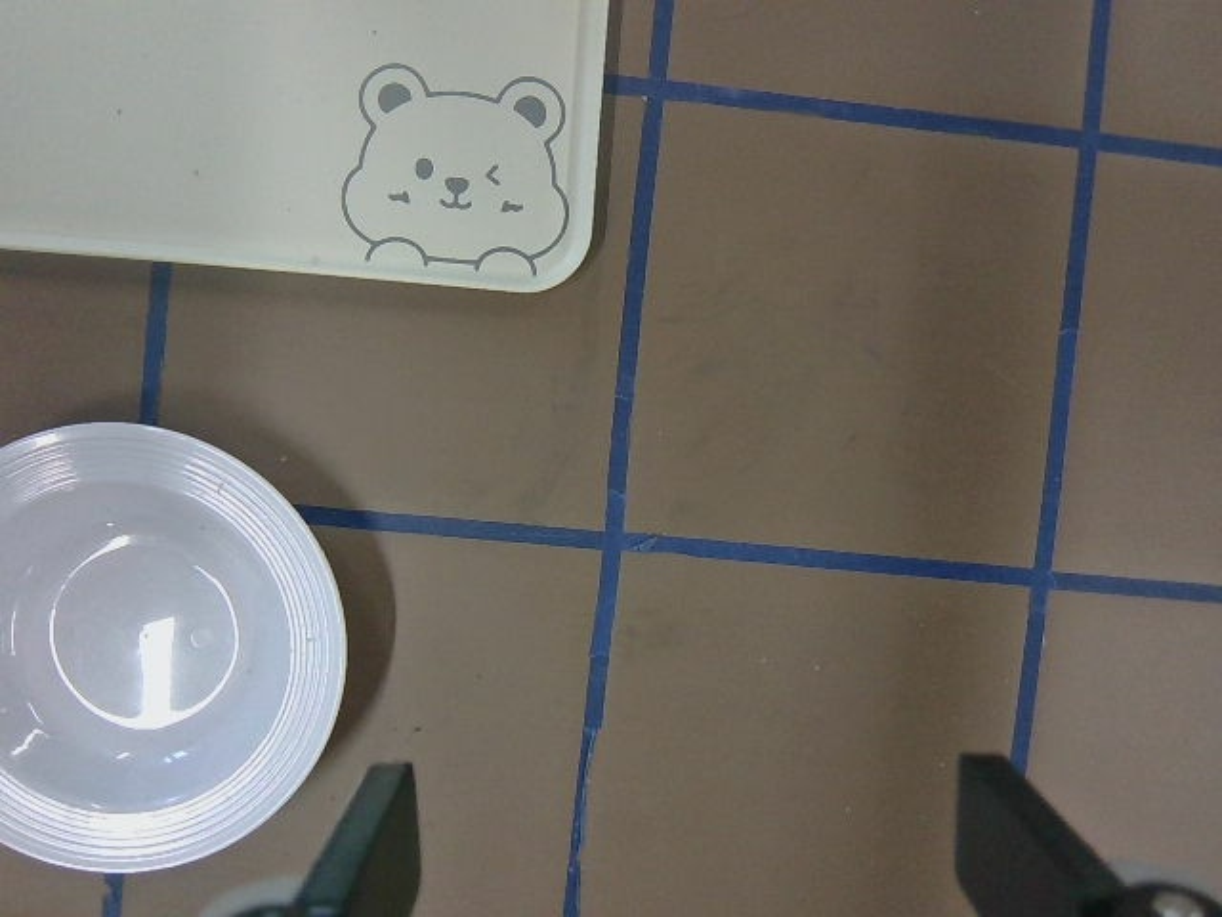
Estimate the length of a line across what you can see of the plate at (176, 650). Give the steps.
Physical size ≈ 21.8 cm
Edge pixels: (172, 432), (172, 864)
Size in the image = 864 - 432 = 432 px
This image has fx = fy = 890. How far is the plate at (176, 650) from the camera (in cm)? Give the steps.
Depth = focal length * physical size / size in the image = 890 * 21.8 / 432 = 44.9 cm
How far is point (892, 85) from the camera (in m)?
0.471
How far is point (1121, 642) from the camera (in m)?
0.494
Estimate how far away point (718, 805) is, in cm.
48.7
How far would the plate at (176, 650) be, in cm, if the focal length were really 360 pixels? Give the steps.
Depth = focal length * physical size / size in the image = 360 * 21.8 / 432 = 18.2 cm
